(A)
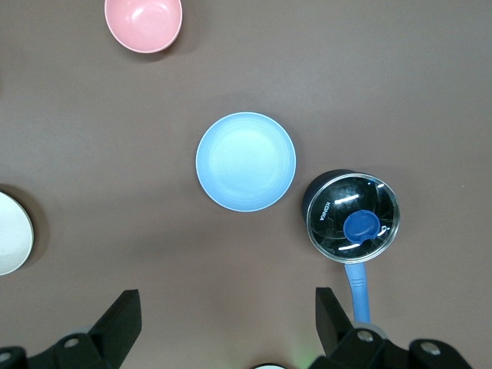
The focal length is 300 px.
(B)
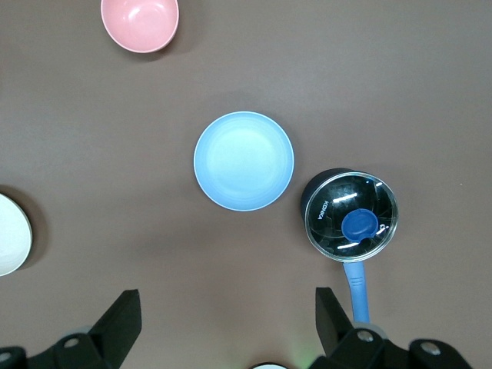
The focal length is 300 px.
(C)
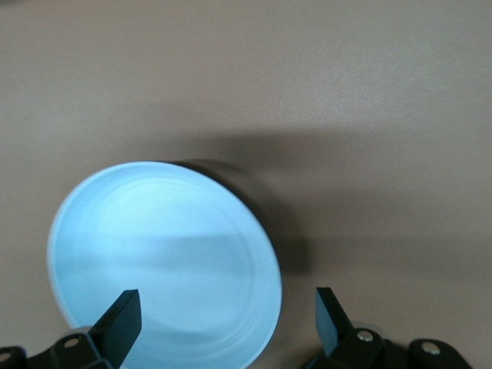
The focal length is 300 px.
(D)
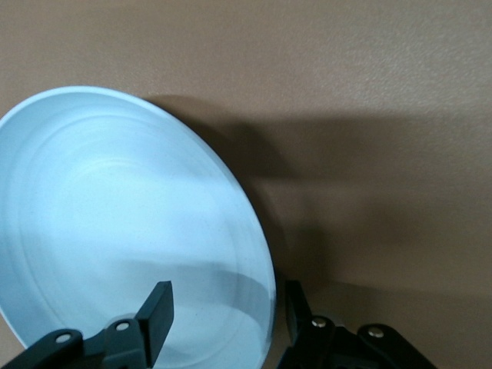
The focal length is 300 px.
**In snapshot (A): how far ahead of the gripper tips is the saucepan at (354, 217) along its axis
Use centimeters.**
32.6 cm

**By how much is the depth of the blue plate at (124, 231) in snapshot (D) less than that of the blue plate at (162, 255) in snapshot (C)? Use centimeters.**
7.8 cm

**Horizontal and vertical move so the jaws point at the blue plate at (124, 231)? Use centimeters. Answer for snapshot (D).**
left 6.7 cm, then up 2.9 cm

